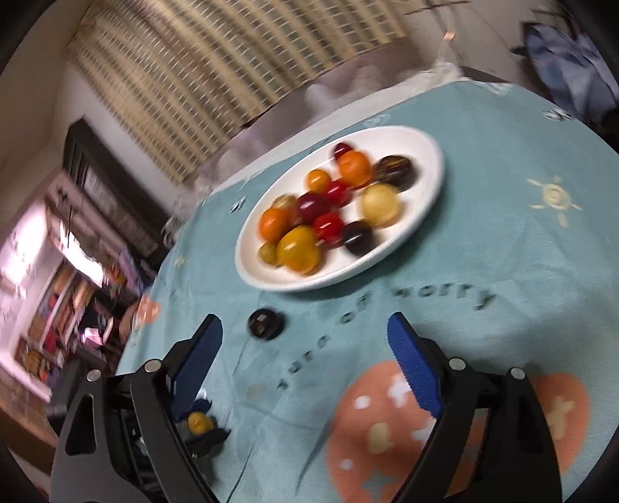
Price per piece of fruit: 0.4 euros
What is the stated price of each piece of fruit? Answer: The stated price of each piece of fruit is 0.4 euros.
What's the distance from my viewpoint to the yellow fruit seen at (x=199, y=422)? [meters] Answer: Relative to the camera, the yellow fruit seen at (x=199, y=422) sits at a depth of 0.157 m.
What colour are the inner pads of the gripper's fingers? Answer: The inner pads of the gripper's fingers are blue.
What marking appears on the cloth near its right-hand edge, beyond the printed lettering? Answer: A pale yellow sun with rays is printed there.
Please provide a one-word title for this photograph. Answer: Fruit
